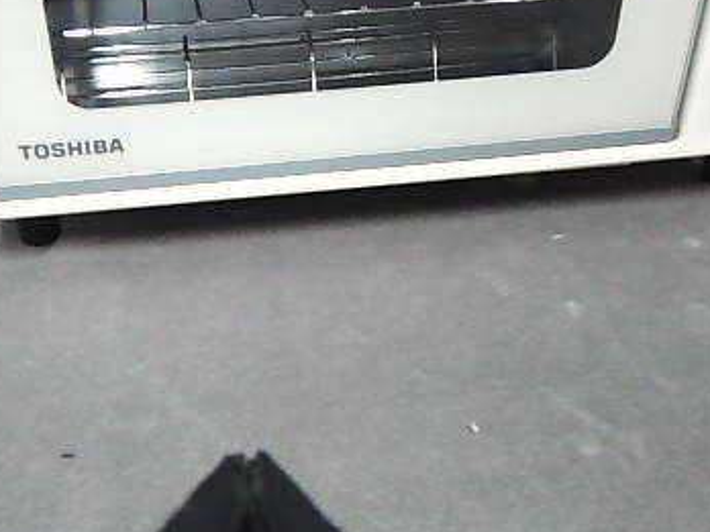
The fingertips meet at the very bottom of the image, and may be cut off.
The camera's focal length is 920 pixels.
**How far are the tips of the gripper jaws from the oven seen at (192, 35)? Reply in plain English.**
That's about 10.6 in.

